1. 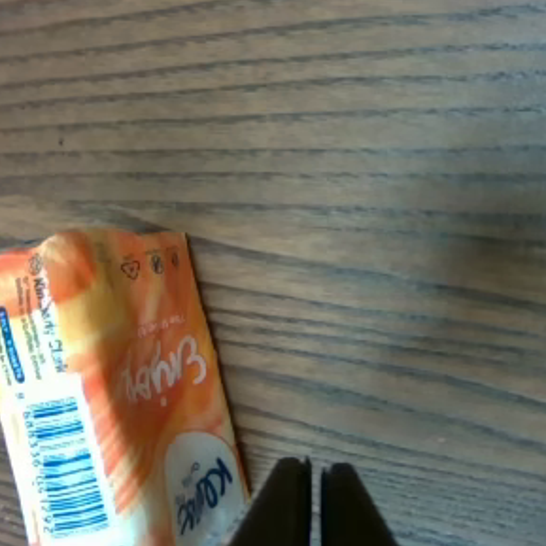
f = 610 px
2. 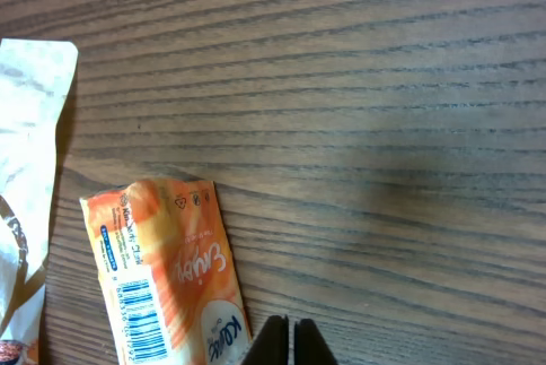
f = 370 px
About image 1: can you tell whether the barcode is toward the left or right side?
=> left
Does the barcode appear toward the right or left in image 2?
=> left
